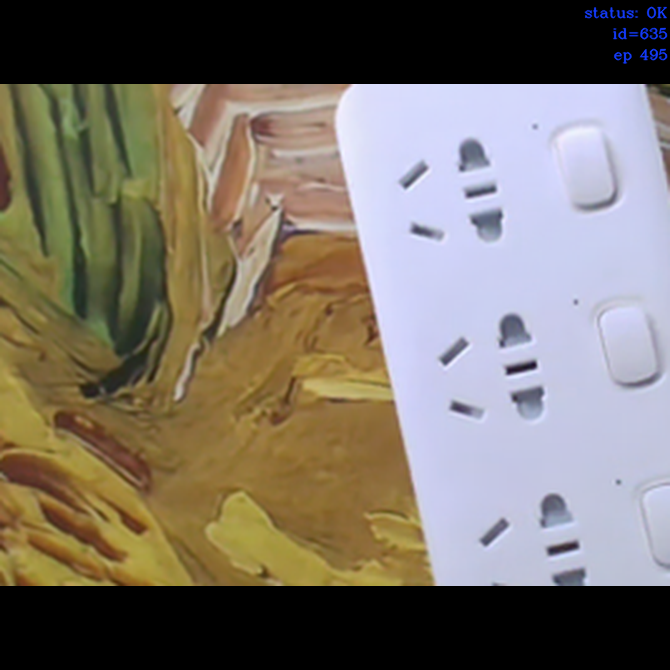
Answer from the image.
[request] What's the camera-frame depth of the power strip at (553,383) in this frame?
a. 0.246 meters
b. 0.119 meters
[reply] a.
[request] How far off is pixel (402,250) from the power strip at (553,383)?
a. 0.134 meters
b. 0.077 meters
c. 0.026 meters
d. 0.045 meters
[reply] d.
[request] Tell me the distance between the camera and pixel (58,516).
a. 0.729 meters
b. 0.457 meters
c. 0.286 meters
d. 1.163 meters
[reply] c.
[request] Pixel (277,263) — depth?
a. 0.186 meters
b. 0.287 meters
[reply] b.
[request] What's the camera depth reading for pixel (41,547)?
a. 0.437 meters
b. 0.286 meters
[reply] b.
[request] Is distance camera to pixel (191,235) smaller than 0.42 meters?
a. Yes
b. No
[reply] a.
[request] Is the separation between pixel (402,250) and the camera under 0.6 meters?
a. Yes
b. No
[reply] a.
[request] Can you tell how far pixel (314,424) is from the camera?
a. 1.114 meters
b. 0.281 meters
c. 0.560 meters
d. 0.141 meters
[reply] b.
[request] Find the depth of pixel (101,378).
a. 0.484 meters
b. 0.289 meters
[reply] b.
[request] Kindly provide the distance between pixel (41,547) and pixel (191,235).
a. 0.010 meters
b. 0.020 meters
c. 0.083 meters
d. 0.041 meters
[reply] c.
